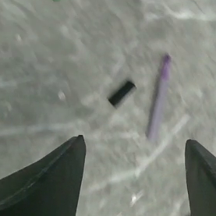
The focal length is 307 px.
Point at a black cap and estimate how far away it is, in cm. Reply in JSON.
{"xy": [122, 93], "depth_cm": 31.8}
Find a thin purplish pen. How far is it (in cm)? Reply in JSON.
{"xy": [158, 97], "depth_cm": 34.9}
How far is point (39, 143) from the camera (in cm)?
28.6
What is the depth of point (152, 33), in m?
0.317
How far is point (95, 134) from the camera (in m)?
0.320
